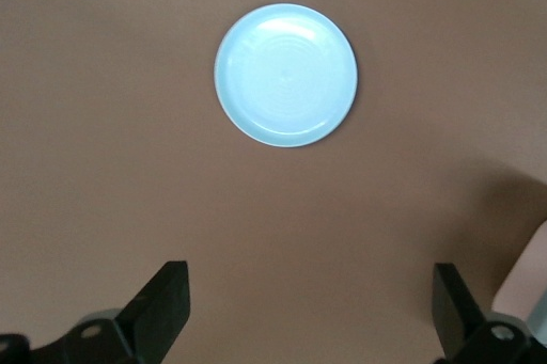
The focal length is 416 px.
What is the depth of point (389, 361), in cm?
60.8
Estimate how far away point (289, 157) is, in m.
0.57
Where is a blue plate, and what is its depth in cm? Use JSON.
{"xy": [285, 73], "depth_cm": 55.1}
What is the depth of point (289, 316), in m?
0.60
